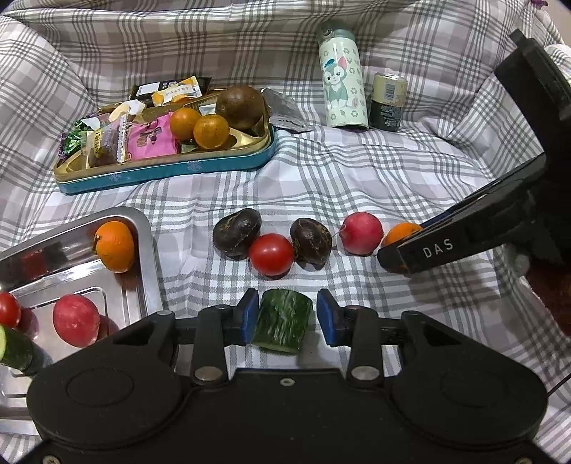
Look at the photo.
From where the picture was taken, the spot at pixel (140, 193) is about 245 mm away.
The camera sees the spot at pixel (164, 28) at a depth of 272 mm.
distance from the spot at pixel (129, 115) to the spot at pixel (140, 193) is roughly 150 mm
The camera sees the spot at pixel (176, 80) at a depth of 364 mm.
